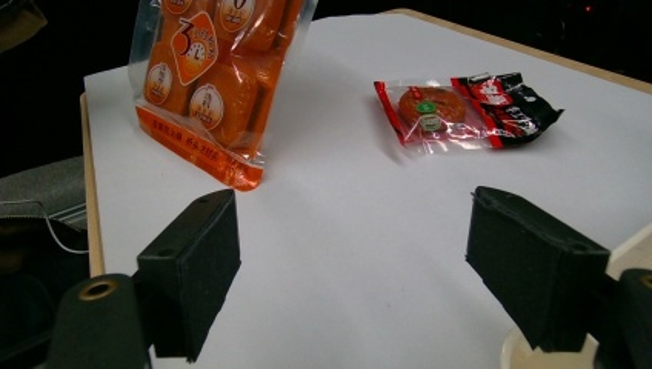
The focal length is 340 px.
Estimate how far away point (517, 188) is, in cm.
25.1
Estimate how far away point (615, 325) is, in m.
0.061
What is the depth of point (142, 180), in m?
0.287
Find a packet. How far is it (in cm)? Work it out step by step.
Location: (479, 111)
Opposite edges: (389, 118), (551, 107)
Size in pixels = sqrt((551 - 389)**2 + (118 - 107)**2) = 162 px
Real size ~ 14.5 cm
Distance = focal length * real size / size in pixels = 340 * 14.5 / 162 = 30.4 cm
